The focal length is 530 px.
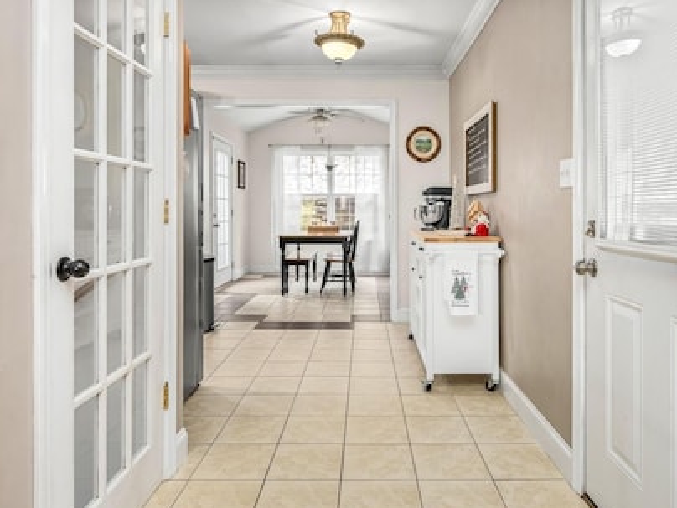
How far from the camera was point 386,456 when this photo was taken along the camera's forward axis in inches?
92.4

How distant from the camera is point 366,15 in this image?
3617mm

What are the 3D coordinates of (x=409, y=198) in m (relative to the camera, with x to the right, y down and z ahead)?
(0.69, -0.54, 5.02)

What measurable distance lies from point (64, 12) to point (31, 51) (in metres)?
0.18

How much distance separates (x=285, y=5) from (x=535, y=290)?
2.43 metres

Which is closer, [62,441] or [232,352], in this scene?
[62,441]

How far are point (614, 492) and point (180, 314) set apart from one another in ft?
5.76

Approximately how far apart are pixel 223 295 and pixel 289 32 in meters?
3.74

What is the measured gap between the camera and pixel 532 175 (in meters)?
2.55

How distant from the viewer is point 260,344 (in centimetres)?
433

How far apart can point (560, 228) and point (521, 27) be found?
3.78 ft

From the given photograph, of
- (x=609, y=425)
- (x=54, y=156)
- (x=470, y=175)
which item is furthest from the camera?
(x=470, y=175)

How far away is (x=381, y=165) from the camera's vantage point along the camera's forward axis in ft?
28.6

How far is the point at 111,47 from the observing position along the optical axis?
1.67 m

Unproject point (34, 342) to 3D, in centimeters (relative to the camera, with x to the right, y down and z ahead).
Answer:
(-73, 21, 136)

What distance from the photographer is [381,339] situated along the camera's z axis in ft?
14.6

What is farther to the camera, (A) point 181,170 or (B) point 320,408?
(B) point 320,408

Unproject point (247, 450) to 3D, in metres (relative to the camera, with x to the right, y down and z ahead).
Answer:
(-0.40, 0.86, 2.46)

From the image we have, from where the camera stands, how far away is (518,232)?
2807 mm

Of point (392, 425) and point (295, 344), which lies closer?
point (392, 425)

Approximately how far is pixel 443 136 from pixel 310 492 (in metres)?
3.68

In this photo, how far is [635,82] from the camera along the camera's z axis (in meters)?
1.50

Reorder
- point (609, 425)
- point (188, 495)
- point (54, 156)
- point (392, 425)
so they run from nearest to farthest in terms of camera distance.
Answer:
point (54, 156) < point (609, 425) < point (188, 495) < point (392, 425)
